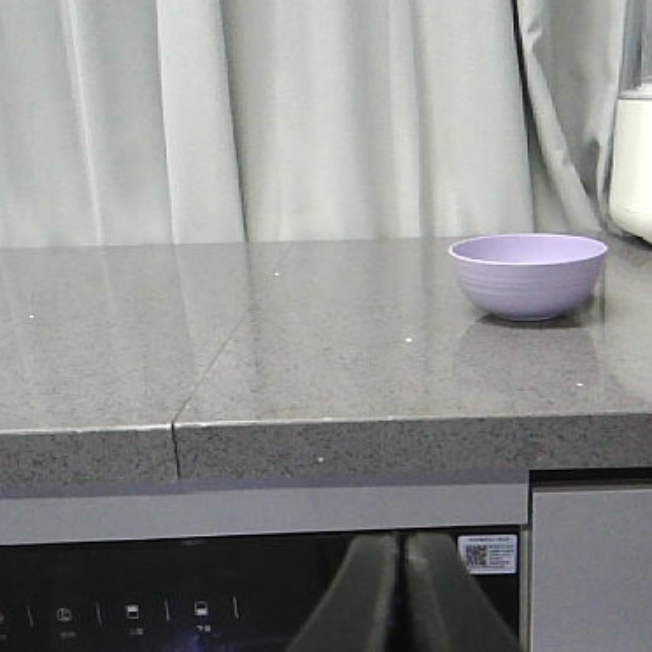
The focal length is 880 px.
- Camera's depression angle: 16 deg
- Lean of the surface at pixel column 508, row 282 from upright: 23 deg
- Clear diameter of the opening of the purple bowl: 125 mm
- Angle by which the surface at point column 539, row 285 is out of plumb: 24 deg
